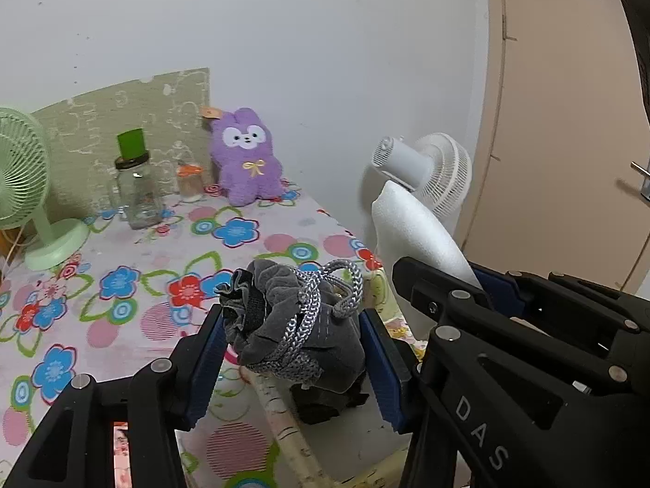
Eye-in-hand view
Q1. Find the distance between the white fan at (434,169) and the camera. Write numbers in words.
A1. six hundred ninety-one millimetres

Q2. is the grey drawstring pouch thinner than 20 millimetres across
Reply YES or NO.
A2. NO

